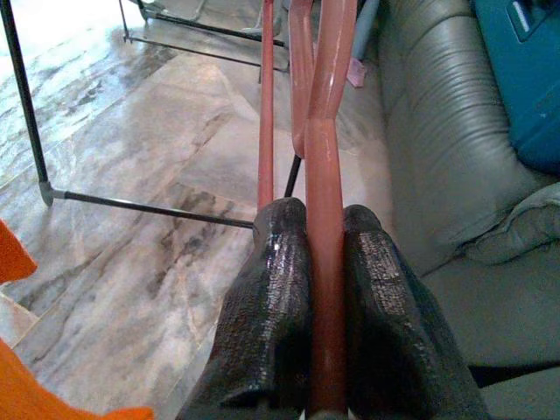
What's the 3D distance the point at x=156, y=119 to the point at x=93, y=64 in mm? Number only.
293
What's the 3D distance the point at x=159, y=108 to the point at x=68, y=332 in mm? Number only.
650
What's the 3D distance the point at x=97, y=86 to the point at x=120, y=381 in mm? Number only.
826
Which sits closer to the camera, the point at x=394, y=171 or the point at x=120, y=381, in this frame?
point at x=120, y=381
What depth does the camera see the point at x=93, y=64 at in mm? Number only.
1095
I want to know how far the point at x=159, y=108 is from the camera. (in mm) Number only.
1058
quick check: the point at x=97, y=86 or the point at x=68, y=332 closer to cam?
point at x=68, y=332
